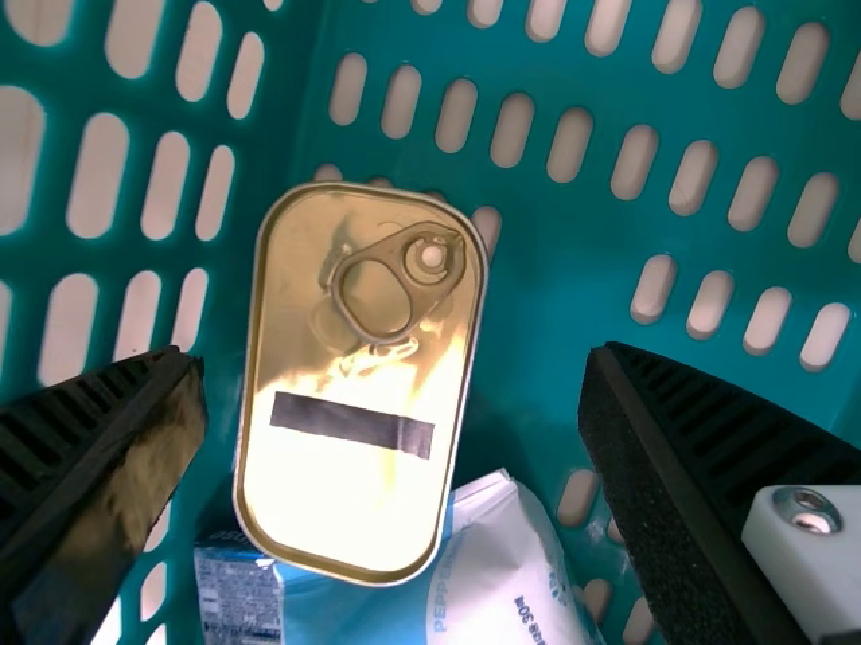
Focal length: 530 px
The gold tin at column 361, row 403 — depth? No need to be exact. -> That's 0.13 metres.
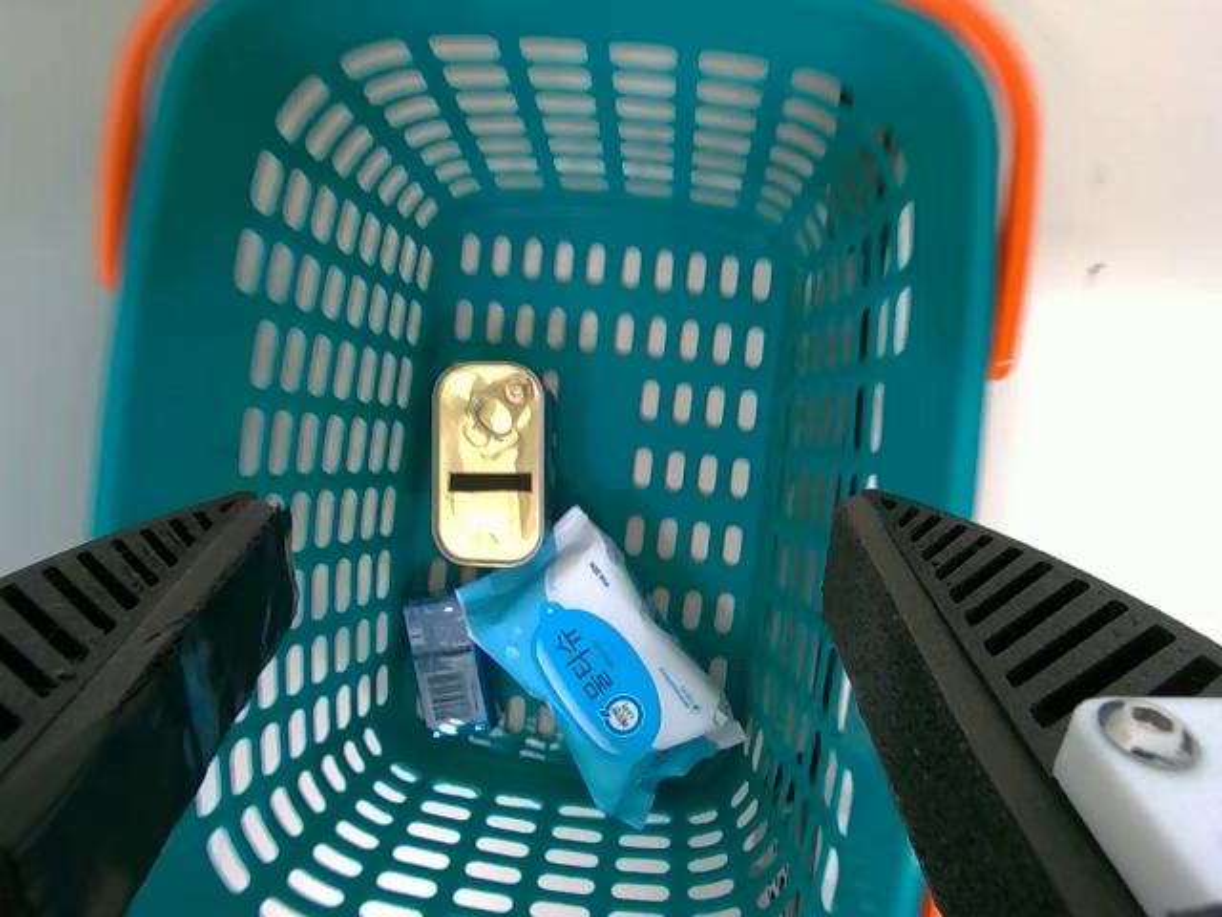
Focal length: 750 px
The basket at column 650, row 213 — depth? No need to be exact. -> That's 0.41 metres.
